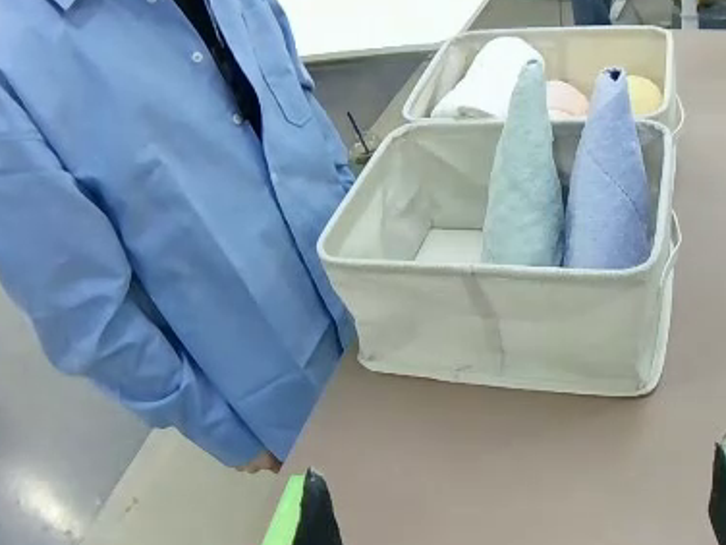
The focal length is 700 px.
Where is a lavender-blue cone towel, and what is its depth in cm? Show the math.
Pixel: (607, 207)
Endpoints: (574, 168), (643, 171)
Size in the image = √((643 - 574)² + (171 - 168)²) = 69 px
Actual size ≈ 6.0 cm
Depth = focal length × actual size / size in the image = 700 × 6.0 / 69 = 60.9 cm
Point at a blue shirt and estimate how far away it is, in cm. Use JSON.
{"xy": [151, 230], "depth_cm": 52.0}
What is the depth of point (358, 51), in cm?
136.4
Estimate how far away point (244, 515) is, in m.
1.578
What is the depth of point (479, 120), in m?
0.683
